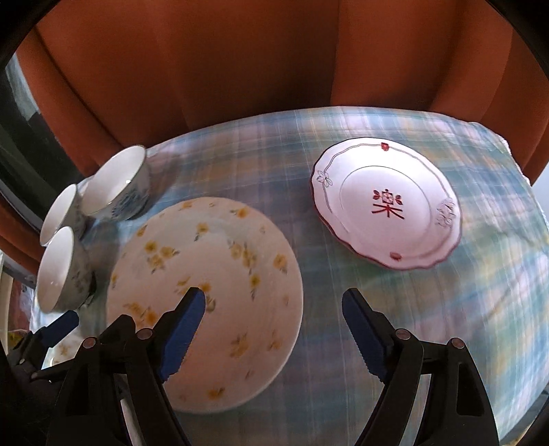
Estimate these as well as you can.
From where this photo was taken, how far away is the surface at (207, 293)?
18.6 cm

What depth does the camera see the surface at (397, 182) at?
21.7 cm

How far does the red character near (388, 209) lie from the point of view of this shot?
20.3 cm

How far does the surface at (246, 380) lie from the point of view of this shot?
12.3 cm

